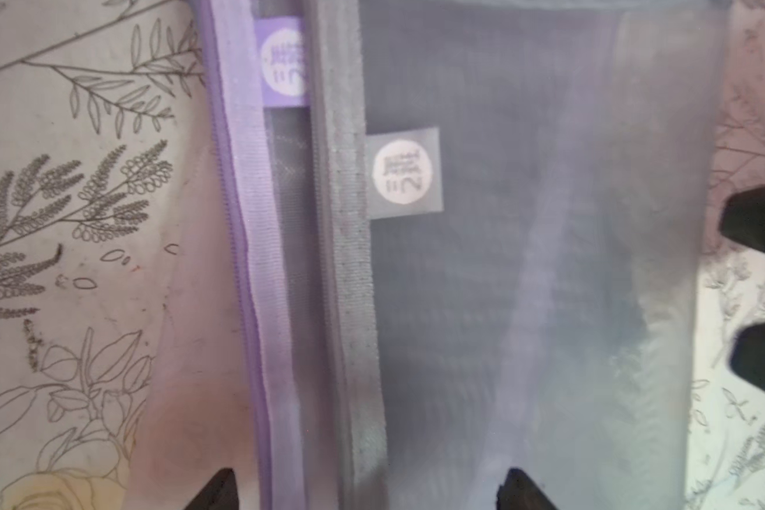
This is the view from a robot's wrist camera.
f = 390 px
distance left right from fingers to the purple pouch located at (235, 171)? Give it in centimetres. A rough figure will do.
left by 4 centimetres
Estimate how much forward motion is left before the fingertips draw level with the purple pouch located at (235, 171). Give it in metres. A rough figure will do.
0.04 metres
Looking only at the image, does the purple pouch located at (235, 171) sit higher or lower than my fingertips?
higher
